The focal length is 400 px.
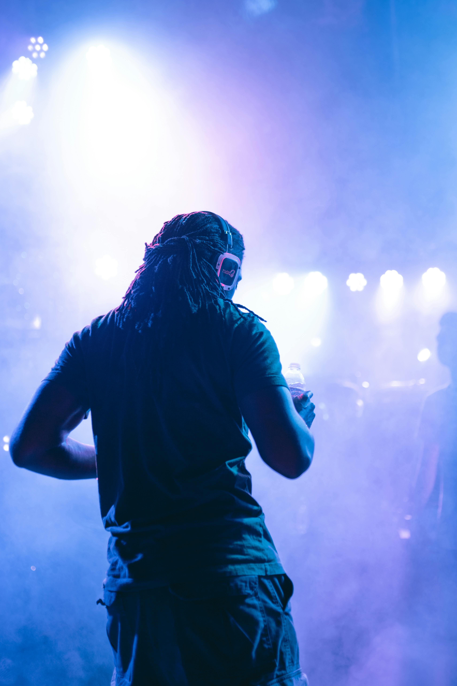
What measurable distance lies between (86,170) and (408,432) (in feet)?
12.6

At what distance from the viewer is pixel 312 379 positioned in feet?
16.7

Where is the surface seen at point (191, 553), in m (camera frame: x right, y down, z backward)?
(-0.08, 0.43, -0.86)

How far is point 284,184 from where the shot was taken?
15.0 ft

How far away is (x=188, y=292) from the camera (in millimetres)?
1134

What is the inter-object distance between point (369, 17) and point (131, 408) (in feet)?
14.3

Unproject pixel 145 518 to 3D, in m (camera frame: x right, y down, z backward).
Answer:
(-0.19, 0.39, -0.92)

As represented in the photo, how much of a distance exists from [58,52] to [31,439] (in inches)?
161

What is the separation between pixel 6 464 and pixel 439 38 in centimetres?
508

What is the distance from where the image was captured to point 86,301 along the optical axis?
3.67 m

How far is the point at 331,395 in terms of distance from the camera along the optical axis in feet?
14.1

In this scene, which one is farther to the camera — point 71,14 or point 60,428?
point 71,14

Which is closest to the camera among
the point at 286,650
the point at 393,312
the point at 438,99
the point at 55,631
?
the point at 286,650

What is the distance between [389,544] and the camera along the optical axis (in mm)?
3102

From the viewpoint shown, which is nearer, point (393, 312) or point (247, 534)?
point (247, 534)

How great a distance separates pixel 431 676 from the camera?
2.60 metres

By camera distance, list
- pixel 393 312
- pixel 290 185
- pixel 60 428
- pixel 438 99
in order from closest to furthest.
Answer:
pixel 60 428 → pixel 438 99 → pixel 290 185 → pixel 393 312

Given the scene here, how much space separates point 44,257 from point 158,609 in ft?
11.1

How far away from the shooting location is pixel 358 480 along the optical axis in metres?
3.41

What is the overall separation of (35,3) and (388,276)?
5.86m

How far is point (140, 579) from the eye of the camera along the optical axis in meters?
0.87

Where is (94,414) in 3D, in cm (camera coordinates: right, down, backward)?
(-36, 19, -111)

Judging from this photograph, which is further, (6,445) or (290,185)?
(290,185)
